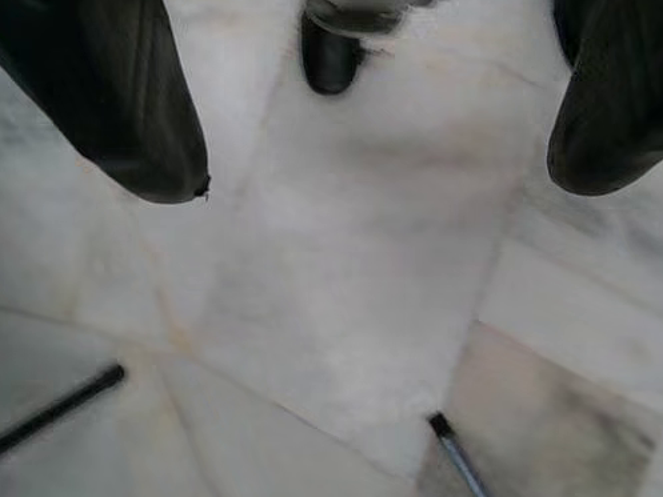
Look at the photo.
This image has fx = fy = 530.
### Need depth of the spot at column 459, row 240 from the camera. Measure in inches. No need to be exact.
Roughly 26 inches from the viewpoint.

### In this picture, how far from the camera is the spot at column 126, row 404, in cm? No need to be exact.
That's 67 centimetres.

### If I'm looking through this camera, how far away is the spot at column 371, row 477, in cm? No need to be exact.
Roughly 68 centimetres.

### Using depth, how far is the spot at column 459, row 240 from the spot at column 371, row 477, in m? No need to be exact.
I get 0.32 metres.

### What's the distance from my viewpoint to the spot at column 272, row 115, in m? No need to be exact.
It's about 0.63 metres away.

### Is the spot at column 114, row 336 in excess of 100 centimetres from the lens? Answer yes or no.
No.

